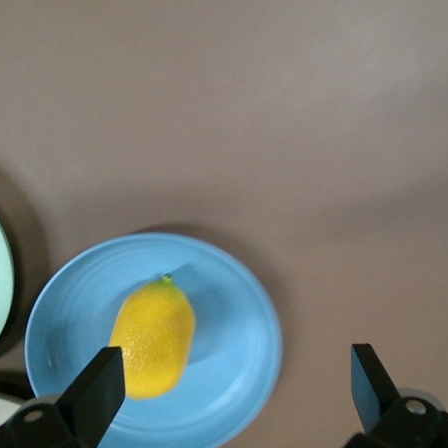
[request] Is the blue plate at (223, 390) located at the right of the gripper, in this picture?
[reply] no
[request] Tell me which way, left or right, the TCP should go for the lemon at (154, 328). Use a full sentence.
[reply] In this image, the lemon at (154, 328) sits on the gripper's left.
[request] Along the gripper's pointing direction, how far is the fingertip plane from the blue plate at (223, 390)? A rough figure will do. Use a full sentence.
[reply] The fingertips would come level with the blue plate at (223, 390) after a forward move of 6 in.
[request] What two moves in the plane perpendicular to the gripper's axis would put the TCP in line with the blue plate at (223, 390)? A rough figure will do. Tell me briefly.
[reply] Move the gripper 1 in left and 4 in down.
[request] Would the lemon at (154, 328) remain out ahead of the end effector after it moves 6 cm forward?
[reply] yes
